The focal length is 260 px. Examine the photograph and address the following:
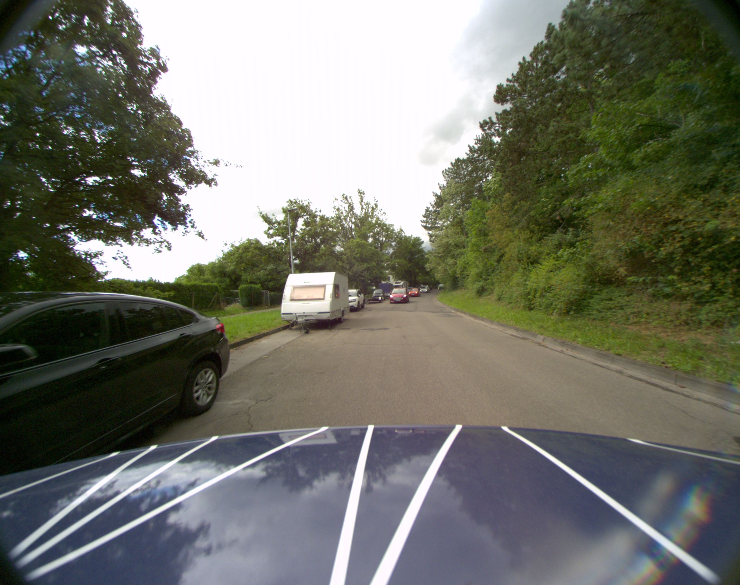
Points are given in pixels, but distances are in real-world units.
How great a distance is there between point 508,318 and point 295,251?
12847 millimetres

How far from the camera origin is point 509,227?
15369mm

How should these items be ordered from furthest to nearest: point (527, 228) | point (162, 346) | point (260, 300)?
point (260, 300)
point (527, 228)
point (162, 346)

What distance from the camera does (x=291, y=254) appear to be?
16715mm

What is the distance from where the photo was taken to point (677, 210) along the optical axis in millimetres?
5071

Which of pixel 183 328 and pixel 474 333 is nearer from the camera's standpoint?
pixel 183 328

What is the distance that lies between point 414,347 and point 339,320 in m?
5.51

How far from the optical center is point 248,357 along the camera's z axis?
704 centimetres

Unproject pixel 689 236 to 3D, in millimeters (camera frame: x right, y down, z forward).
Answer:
(5899, -1082, 4826)

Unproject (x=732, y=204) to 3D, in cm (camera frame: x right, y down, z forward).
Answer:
(634, -160, 457)

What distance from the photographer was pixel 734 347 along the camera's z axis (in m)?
4.27

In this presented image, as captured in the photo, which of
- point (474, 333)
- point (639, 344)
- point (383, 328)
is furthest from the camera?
point (383, 328)

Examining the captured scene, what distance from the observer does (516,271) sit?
1176cm

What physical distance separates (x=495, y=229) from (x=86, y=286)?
17435mm

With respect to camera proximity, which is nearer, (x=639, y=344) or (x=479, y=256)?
(x=639, y=344)

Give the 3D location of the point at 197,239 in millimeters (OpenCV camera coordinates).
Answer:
(-3833, -1234, 5723)

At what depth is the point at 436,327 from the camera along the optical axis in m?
11.6

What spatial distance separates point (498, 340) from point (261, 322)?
31.4 feet

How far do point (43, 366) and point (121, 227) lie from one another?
284cm

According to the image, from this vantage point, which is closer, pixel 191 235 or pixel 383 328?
pixel 191 235

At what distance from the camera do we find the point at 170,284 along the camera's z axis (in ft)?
58.0

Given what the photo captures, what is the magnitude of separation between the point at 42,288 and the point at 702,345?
1298 cm

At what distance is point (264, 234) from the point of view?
63.7 feet
